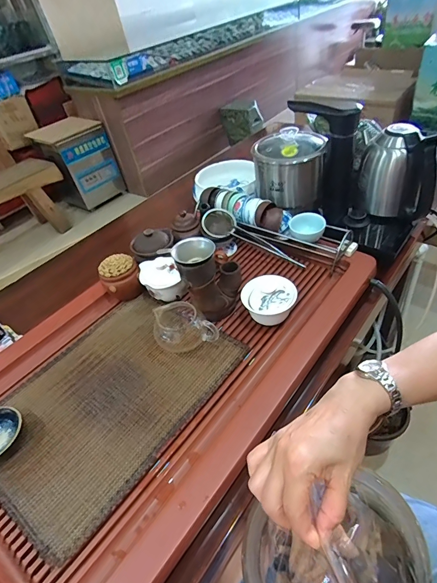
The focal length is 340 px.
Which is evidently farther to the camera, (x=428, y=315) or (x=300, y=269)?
(x=428, y=315)

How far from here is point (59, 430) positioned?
51.2 cm

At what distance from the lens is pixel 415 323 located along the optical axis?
5.289ft

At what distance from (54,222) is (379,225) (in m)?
2.348

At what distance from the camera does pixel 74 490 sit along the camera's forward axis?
0.443m

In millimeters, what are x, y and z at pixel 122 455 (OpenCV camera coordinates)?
(-130, 229, 466)

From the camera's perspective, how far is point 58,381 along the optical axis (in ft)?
1.900

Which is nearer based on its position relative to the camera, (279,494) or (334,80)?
(279,494)

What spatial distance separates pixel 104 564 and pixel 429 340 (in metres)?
0.443

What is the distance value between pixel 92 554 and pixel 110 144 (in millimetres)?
2734

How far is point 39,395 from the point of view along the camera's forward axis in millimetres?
563

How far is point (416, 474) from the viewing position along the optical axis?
3.506ft

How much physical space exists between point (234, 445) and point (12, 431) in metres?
0.324

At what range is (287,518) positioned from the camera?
0.888 ft

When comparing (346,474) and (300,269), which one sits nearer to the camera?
(346,474)

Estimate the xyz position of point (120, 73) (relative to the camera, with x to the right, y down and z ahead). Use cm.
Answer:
(-59.5, -134.8, 233.3)

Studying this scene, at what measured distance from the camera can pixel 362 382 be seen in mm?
309

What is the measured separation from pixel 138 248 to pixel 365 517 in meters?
0.579

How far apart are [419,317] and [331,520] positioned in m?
1.641

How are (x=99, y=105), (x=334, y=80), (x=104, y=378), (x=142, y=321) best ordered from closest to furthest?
(x=104, y=378) < (x=142, y=321) < (x=334, y=80) < (x=99, y=105)

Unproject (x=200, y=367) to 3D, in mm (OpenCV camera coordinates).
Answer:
(-27, 127, 554)

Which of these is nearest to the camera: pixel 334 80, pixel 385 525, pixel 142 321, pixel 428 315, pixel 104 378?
pixel 385 525

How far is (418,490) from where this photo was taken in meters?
1.057
